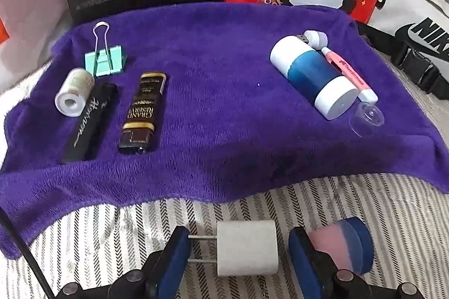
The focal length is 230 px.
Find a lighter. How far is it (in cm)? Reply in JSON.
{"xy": [142, 111], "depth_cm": 14.5}
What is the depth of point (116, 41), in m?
0.195
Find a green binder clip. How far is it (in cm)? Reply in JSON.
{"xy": [106, 58], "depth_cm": 16.9}
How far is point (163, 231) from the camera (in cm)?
12.4
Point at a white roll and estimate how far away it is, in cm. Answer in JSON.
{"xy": [72, 91], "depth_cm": 13.3}
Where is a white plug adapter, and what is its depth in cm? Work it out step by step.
Pixel: (247, 253)
Opposite edges: (233, 220), (234, 276)
Span in pixels = sqrt((234 - 233)^2 + (276 - 220)^2) = 56 px
True span ≈ 2.6 cm
Distance from the camera = focal length * true span / span in pixels = 230 * 2.6 / 56 = 10.7 cm
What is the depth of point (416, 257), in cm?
12.5
